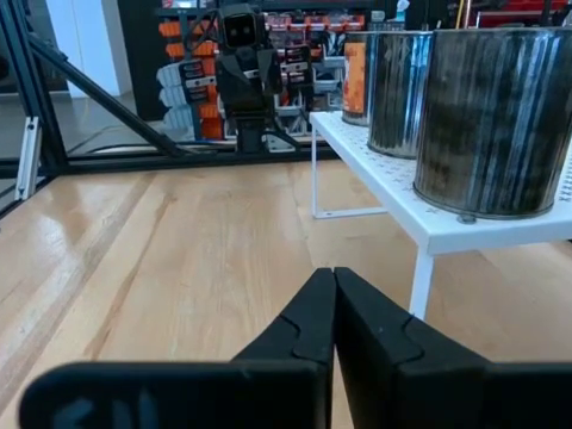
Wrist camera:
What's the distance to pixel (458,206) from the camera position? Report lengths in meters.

Close to 0.200 meters.

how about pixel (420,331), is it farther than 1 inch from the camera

Yes

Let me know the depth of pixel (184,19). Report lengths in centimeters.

Depth: 241.3 centimeters.

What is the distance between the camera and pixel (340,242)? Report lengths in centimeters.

It's roughly 45.6 centimeters from the lens.

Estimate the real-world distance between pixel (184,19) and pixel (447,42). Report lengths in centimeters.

Roughly 260.9 centimeters.

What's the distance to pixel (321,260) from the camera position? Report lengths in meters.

Close to 0.422 meters.

